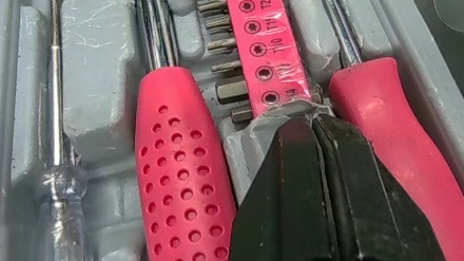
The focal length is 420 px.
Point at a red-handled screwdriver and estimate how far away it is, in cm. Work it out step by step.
Pixel: (184, 180)
Endpoints: (135, 143), (217, 133)
Size in pixels = √((217 - 135)² + (143 - 133)²) = 83 px
True size ≈ 1.9 cm
Depth = focal length × true size / size in pixels = 420 × 1.9 / 83 = 9.6 cm
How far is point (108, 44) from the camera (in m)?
0.11
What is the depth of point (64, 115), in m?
0.10
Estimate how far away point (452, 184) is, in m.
0.09
